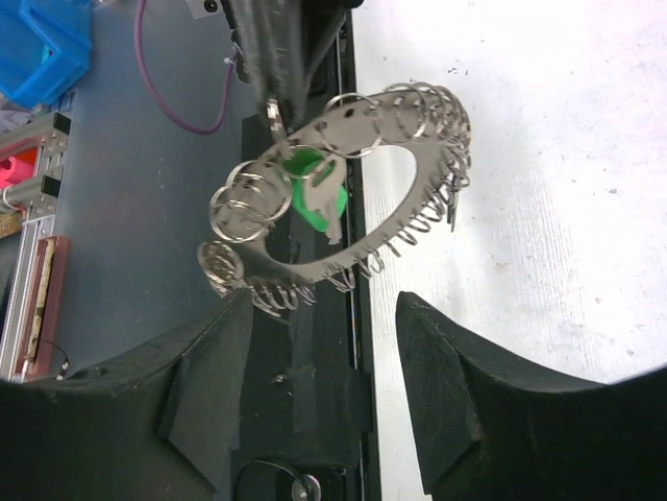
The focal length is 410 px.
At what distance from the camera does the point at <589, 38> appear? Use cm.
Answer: 38.3 centimeters.
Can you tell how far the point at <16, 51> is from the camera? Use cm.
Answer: 72.9 centimeters.
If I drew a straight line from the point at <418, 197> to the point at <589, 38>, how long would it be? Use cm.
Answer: 33.8 centimeters.
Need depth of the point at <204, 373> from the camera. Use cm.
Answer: 9.5 centimeters.
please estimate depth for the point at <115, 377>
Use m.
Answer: 0.071 meters.
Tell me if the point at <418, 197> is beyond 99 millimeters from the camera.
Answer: Yes.
